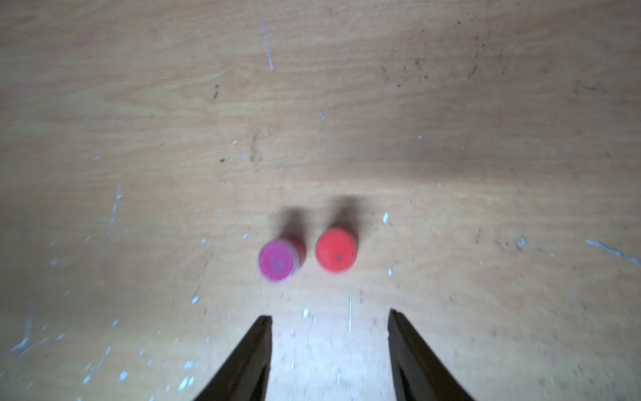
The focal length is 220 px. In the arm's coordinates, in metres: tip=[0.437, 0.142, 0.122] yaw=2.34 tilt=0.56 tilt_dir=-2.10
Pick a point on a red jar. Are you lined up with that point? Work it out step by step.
Red jar: pixel (336, 251)
Spot straight below the gripper: (345, 268)
Gap right in the picture ≈ -0.005 m
Gap up in the picture ≈ 0.018 m
Picture right, in the arm's axes = (cos(yaw), sin(yaw)) = (cos(2.34), sin(2.34)) = (-0.696, 0.718)
Picture up, in the arm's axes = (-sin(yaw), cos(yaw)) = (-0.718, -0.696)
Move = gap right * picture right + gap up * picture up = -0.005 * (-0.696, 0.718) + 0.018 * (-0.718, -0.696) = (-0.009, -0.016) m
Target = tip + move = (0.437, 0.142) + (-0.009, -0.016) = (0.428, 0.126) m
Length of the move = sqrt((-0.009)^2 + (-0.016)^2) = 0.018 m
Lined up (within 0.02 m)? 0.018 < 0.02, so yes
